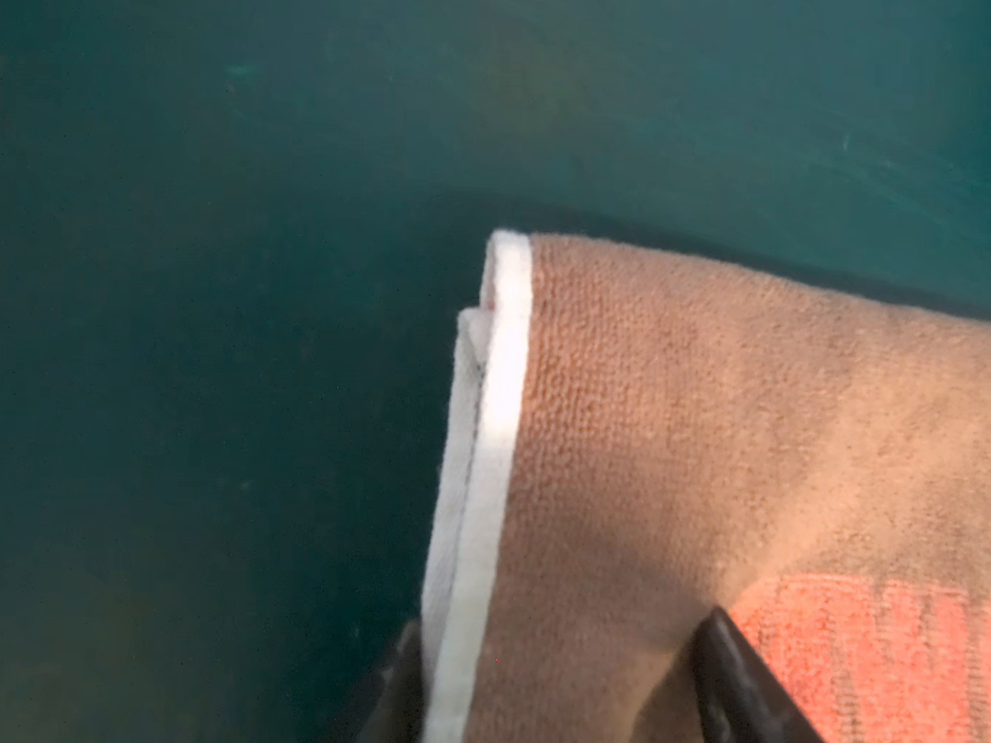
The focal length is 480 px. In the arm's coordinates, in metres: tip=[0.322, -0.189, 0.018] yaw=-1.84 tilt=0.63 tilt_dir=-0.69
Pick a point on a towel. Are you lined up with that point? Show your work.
Towel: at (811, 440)
Where the gripper would land if it went straight down: (557, 617)
Gap right in the image ≈ 0.049 m
Gap up in the image ≈ 0.031 m
Image right, in the arm's axes = (cos(yaw), sin(yaw)) = (cos(-1.84), sin(-1.84)) = (-0.266, -0.964)
Image up, in the arm's axes = (-sin(yaw), cos(yaw)) = (0.964, -0.266)
Move = gap right * image right + gap up * image up = 0.049 * (-0.266, -0.964) + 0.031 * (0.964, -0.266) = (0.017, -0.055) m
Goal = tip + move = (0.322, -0.189) + (0.017, -0.055) = (0.339, -0.244) m
Length of the move = sqrt(0.017^2 + (-0.055)^2) = 0.058 m
Lined up (within 0.02 m)? 0.058 >= 0.02, so no
